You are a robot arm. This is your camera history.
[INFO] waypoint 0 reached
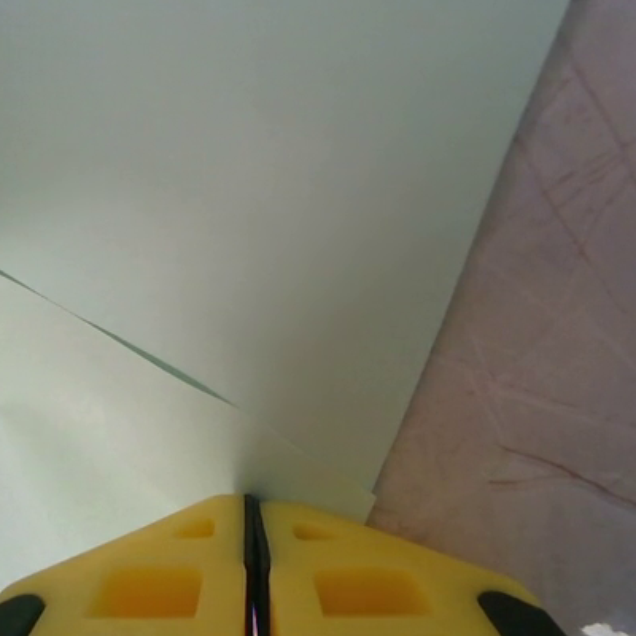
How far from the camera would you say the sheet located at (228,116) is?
about 69 mm
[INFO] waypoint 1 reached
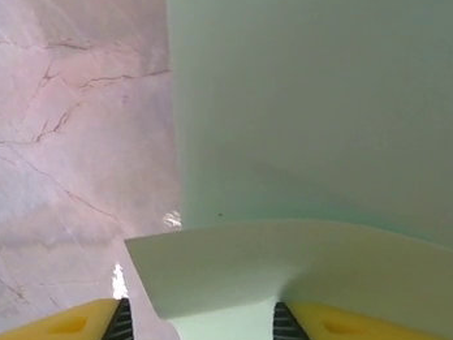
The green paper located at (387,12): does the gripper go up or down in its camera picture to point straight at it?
up
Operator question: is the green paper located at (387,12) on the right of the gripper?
yes
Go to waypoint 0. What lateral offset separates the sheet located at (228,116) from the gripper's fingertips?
4 mm to the left
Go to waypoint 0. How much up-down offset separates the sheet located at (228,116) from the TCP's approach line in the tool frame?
59 mm up
